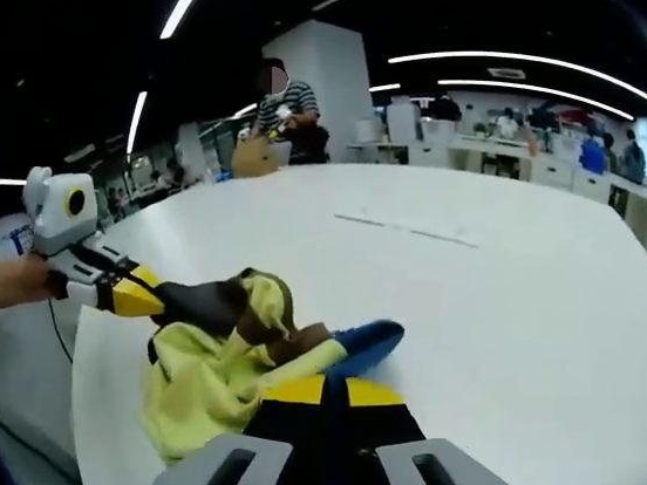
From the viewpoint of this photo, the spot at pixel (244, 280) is 0.6 feet away.
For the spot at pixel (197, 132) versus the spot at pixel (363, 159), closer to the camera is the spot at pixel (363, 159).
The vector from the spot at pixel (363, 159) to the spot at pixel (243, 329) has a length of 9.5 feet.
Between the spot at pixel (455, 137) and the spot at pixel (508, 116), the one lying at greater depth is the spot at pixel (508, 116).
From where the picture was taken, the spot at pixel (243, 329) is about 0.5 feet away.
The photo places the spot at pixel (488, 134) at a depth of 11.8 feet.
